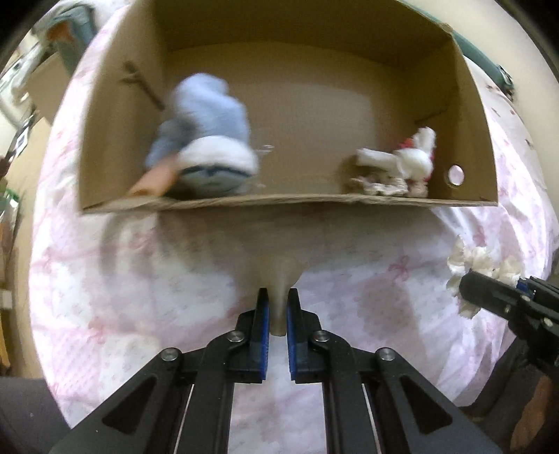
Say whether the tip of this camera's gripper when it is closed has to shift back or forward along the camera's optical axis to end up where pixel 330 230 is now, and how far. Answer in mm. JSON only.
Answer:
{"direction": "forward", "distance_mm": 24}

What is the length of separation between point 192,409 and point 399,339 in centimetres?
16.1

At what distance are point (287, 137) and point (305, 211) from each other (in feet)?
0.221

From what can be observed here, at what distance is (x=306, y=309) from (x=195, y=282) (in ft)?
0.254

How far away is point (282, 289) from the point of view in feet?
0.394

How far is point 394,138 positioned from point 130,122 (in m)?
0.236

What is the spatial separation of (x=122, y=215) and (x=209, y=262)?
0.276 ft

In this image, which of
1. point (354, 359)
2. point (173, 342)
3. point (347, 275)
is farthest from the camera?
point (347, 275)

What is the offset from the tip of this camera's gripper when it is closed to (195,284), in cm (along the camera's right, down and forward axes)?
(-5.4, -0.3, 0.3)

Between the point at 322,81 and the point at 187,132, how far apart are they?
0.141 meters

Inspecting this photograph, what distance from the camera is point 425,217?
0.541ft

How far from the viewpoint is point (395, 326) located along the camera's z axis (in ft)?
0.474

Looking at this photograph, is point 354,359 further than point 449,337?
No

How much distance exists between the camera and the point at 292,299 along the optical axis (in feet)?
0.353

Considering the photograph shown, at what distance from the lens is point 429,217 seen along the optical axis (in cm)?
16.5

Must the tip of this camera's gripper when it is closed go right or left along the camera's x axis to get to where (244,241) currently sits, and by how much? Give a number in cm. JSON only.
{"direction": "left", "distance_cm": 2.2}

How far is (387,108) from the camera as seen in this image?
0.593ft

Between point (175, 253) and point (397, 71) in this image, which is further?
point (397, 71)

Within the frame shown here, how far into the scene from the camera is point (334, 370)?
0.061 metres

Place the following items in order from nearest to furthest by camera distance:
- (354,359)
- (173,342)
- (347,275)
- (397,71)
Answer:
(354,359), (173,342), (347,275), (397,71)

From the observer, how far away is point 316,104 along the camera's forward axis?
0.556 ft

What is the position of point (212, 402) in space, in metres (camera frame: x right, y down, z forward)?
(-0.019, 0.047, 0.047)

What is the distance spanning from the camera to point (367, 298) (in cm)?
14.9

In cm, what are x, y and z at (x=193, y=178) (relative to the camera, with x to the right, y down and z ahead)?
(-4.3, -3.0, 10.2)

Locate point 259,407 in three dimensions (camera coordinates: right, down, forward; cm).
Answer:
(-1.1, 11.2, 10.9)

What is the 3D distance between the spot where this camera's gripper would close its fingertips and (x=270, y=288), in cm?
1.1

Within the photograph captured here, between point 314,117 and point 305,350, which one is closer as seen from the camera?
point 305,350
